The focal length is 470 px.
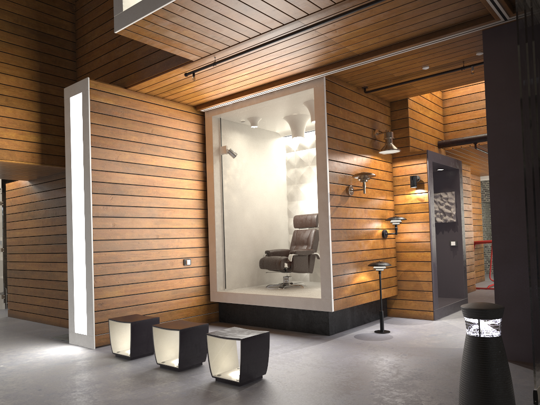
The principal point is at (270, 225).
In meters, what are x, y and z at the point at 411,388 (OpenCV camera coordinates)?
(1.07, 1.24, 3.54)

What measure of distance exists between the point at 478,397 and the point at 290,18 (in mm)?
3280

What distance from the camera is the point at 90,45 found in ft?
20.4

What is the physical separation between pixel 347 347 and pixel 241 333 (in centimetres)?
152

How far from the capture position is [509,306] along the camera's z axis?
4249 millimetres

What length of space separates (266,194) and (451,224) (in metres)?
2.97

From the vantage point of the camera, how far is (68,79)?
641 centimetres

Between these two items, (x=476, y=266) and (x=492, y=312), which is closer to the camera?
(x=492, y=312)

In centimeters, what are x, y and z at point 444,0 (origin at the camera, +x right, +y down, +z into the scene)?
(142, -183, 381)

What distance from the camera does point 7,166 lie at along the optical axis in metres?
6.05

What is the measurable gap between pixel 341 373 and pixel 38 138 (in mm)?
4775

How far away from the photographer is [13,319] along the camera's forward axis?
25.0 ft

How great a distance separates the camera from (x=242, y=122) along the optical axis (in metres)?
6.88

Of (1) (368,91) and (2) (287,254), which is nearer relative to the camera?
(1) (368,91)

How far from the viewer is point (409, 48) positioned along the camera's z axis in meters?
4.59

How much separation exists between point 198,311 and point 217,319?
15.4 inches

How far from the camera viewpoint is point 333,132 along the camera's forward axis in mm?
5474

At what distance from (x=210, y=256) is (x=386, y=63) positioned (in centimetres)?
338

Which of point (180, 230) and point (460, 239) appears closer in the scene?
point (180, 230)

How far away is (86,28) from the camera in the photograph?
6.29m

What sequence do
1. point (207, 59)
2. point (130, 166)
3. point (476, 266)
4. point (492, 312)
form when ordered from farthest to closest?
point (476, 266) > point (130, 166) > point (207, 59) > point (492, 312)

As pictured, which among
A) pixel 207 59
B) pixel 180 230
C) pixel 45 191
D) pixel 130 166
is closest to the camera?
pixel 207 59

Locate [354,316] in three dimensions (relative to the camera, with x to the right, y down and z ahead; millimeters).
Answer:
(1079, 1158, 5989)
